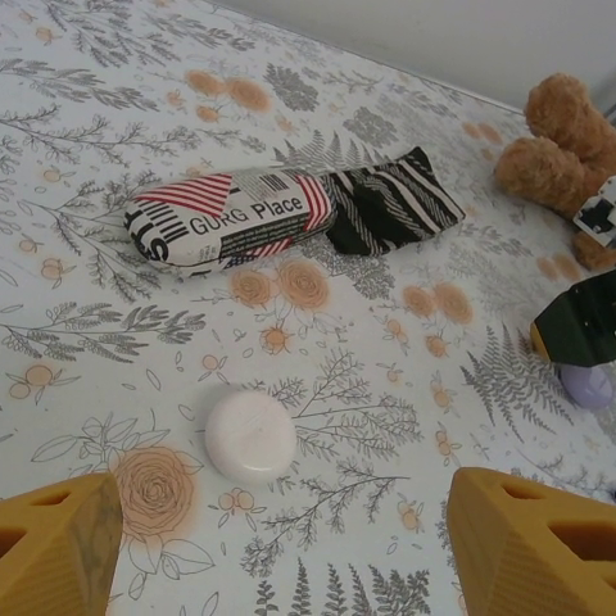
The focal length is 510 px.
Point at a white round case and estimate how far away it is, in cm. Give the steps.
Location: (250, 438)
Edges: (250, 390), (250, 484)
Size in pixels = 484 - 390 = 94 px
Actual size ~ 4.7 cm
Depth = focal length * actual size / size in pixels = 510 * 4.7 / 94 = 25.5 cm
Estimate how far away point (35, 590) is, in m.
0.064
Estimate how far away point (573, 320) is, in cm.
38.3
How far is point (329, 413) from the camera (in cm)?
31.0
